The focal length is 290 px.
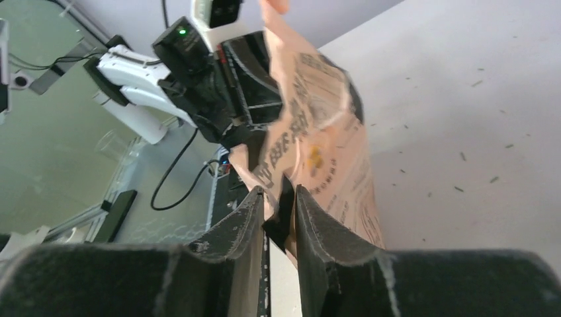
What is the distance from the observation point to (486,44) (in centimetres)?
43.4

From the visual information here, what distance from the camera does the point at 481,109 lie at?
0.375m

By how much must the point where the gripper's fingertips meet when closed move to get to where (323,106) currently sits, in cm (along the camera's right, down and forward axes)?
(2.6, -4.8, 2.1)

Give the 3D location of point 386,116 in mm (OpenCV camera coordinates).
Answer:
(166, -67, 455)

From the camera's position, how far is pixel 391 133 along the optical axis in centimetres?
43.0

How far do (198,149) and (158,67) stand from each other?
0.271 m

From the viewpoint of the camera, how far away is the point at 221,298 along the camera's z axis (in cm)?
5.3

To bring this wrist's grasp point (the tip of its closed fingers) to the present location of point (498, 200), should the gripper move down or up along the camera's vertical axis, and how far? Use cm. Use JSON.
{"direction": "down", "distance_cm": 2.8}

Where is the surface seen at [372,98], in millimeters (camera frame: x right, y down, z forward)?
(156, -105, 497)

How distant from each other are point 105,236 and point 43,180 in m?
0.343

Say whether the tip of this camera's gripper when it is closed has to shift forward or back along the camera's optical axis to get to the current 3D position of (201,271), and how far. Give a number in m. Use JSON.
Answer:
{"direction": "back", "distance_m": 0.108}

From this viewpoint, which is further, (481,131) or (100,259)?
(481,131)

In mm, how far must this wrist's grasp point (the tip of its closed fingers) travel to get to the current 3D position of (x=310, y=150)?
29

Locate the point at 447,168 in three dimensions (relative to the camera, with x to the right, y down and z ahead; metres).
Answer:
(0.204, 0.012, 0.352)

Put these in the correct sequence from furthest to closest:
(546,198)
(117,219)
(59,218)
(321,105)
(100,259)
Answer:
(59,218)
(117,219)
(546,198)
(321,105)
(100,259)

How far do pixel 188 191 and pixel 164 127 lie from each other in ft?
1.129

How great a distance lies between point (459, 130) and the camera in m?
0.373

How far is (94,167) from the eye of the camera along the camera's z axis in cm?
89.1

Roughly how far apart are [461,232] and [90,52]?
0.868 m

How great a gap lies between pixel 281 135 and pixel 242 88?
0.198 meters

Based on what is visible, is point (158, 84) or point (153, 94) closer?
point (158, 84)

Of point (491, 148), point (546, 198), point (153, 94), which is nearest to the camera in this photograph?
point (546, 198)

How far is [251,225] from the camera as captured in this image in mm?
93

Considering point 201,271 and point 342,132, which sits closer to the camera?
point 201,271

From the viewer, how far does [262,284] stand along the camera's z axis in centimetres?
39.1

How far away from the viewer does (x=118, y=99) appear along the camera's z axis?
0.586 m

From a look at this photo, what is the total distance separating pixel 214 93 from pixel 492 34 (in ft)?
1.429
